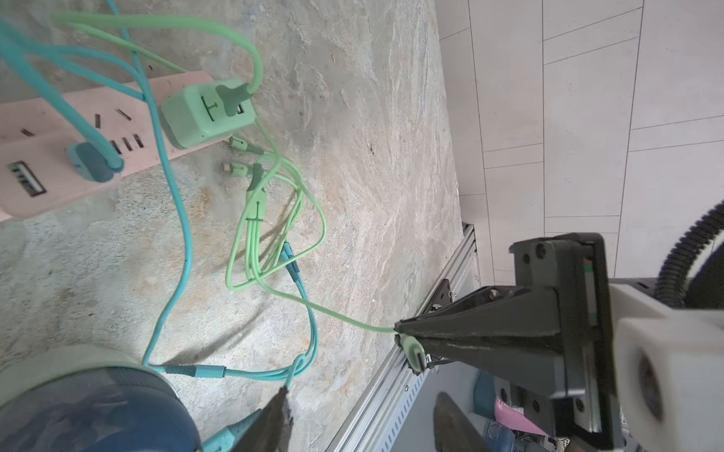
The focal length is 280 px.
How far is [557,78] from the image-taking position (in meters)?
0.538

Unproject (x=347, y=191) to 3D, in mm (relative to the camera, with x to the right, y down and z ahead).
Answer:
(-19, -40, 365)

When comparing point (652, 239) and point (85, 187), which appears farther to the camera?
point (652, 239)

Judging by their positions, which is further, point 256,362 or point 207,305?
point 256,362

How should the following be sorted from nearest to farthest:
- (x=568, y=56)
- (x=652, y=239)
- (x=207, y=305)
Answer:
1. (x=207, y=305)
2. (x=568, y=56)
3. (x=652, y=239)

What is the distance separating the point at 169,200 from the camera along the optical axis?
0.210 metres

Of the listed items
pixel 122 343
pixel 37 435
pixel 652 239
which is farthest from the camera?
pixel 652 239

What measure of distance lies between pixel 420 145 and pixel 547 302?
413 millimetres

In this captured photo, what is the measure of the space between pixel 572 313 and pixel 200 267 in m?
0.251

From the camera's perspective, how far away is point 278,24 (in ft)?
0.929

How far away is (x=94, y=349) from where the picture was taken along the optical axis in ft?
0.571

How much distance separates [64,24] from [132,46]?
0.031 metres

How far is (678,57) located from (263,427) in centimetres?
70.6

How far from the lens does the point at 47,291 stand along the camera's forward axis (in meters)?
0.162

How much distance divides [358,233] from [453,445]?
321 millimetres

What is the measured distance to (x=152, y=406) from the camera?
0.396 feet

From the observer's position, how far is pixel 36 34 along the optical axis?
0.161 meters

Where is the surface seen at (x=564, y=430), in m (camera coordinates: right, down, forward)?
(0.105, 0.099, 0.141)

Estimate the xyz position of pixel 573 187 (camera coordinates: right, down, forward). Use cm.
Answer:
(44.8, -7.4, 60.3)

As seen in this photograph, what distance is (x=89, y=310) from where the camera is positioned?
0.577 ft

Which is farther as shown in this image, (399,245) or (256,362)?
(399,245)

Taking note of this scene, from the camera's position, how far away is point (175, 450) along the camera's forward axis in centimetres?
11.5

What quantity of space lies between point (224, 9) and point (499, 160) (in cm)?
59.4
